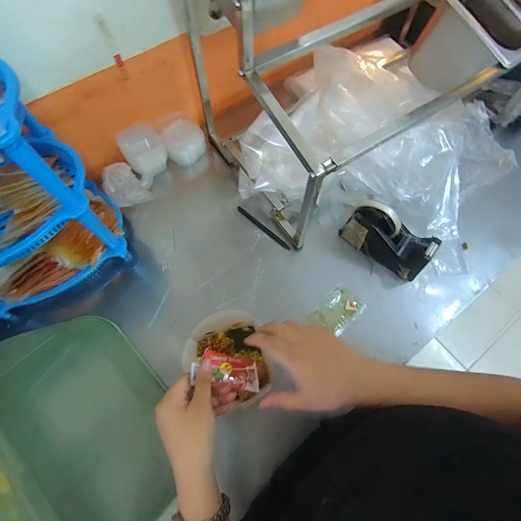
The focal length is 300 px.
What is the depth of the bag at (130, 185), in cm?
59.9
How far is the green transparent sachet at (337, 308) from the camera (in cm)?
55.0
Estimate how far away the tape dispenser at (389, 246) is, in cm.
55.8
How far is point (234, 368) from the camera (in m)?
0.373
